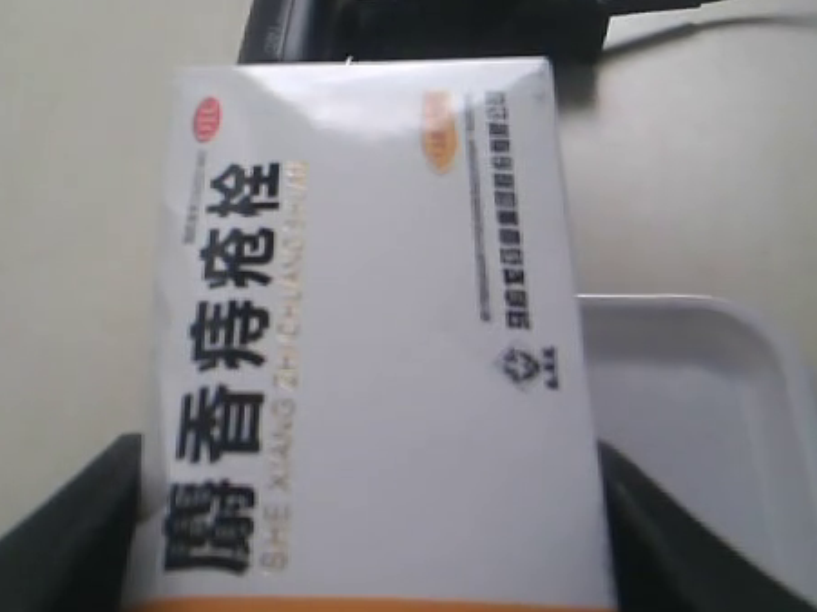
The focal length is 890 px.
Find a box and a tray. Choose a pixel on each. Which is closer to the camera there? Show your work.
Box: pixel (370, 395), depth ≈ 9.2 cm
Tray: pixel (730, 413), depth ≈ 26.8 cm
Depths: 9.2 < 26.8
Closer to the camera: box
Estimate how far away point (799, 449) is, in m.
0.256
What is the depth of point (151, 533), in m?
0.089
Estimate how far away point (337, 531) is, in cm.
8.5
